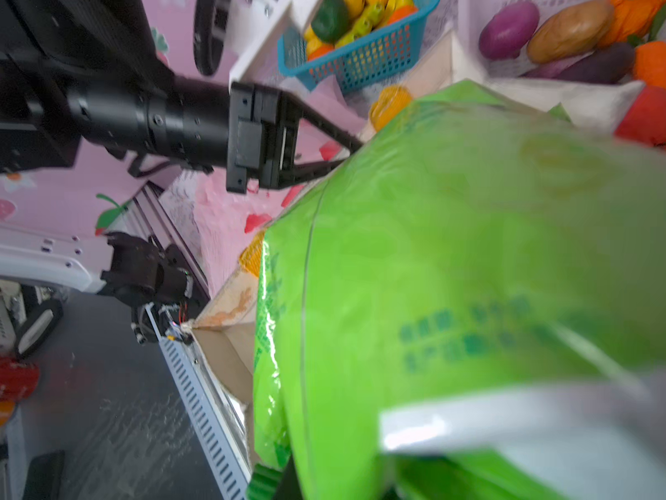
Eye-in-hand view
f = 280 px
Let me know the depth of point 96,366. 53.1 centimetres, roughly.
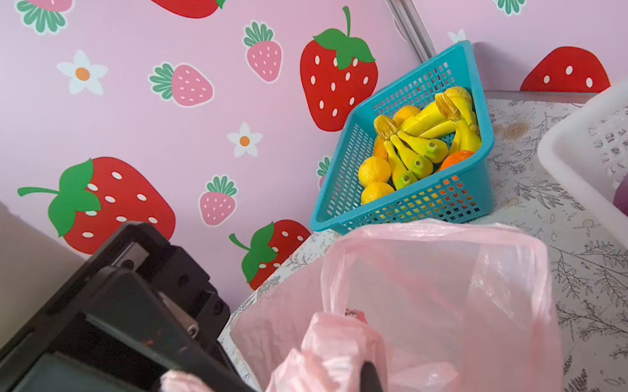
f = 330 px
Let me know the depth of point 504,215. 38.1 centimetres, roughly.
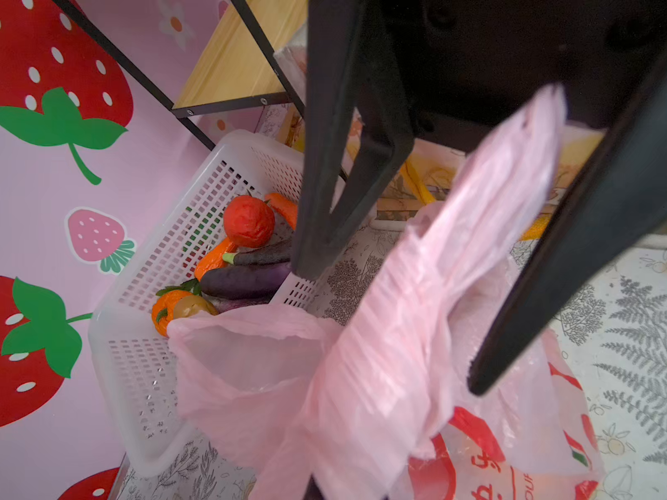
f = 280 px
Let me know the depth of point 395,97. 9.7 centimetres, roughly.
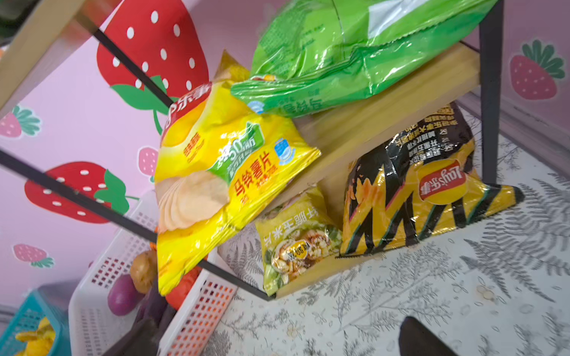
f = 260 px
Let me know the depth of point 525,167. 28.7 centimetres, roughly.
